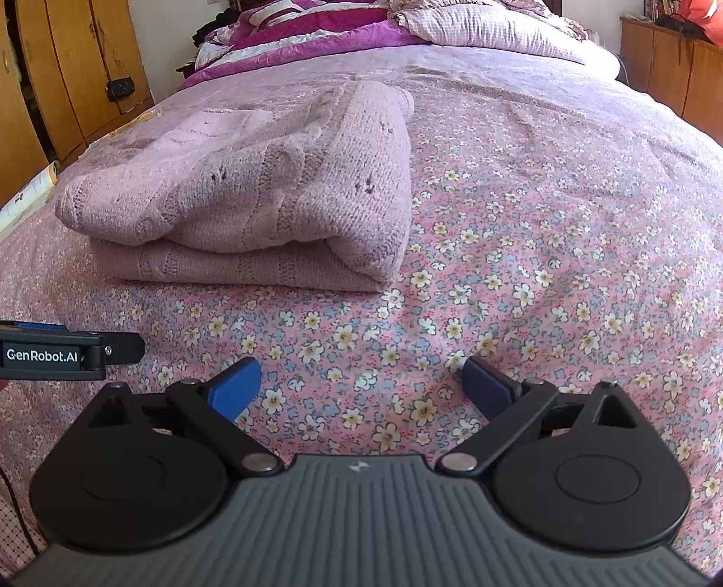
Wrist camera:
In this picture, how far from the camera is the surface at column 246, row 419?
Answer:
140 millimeters.
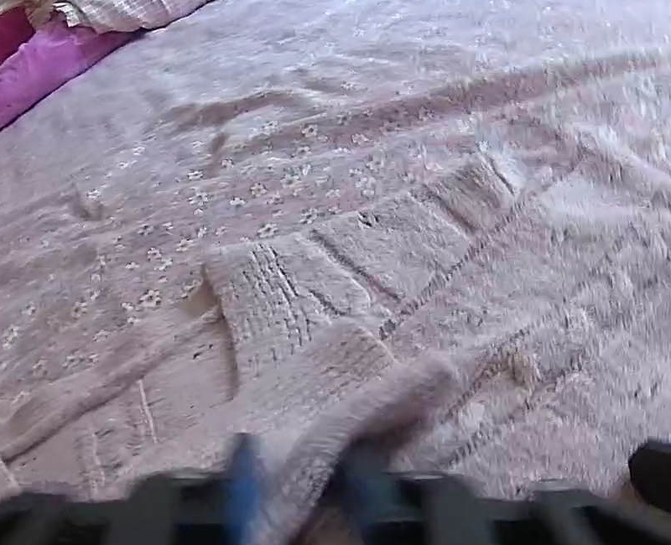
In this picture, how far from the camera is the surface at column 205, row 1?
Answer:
1038 millimeters.
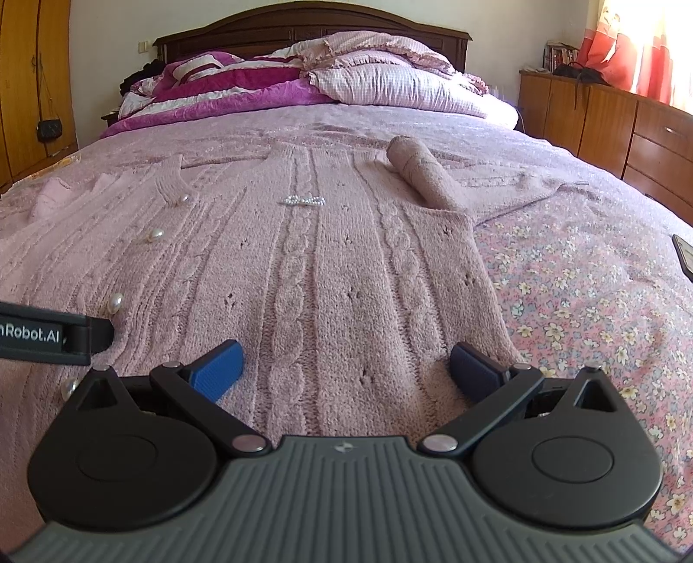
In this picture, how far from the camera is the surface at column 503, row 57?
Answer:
1746 millimeters.
